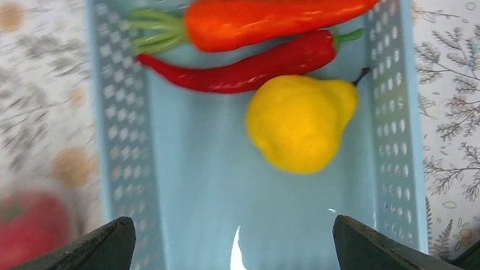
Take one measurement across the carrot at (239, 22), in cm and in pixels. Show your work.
Physical size ≈ 17.0 cm
Opposite edges: (131, 26), (349, 19)
Size in the image = √((349 - 131)² + (26 - 19)²) = 218 px
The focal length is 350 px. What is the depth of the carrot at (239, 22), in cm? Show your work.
Depth = focal length · physical size / size in the image = 350 · 17.0 / 218 = 27.3 cm
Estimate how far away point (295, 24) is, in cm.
26.1
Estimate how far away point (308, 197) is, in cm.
30.6
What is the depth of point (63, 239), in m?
0.302
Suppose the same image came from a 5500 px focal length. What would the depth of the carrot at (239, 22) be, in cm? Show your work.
Depth = focal length · physical size / size in the image = 5500 · 17.0 / 218 = 428.9 cm
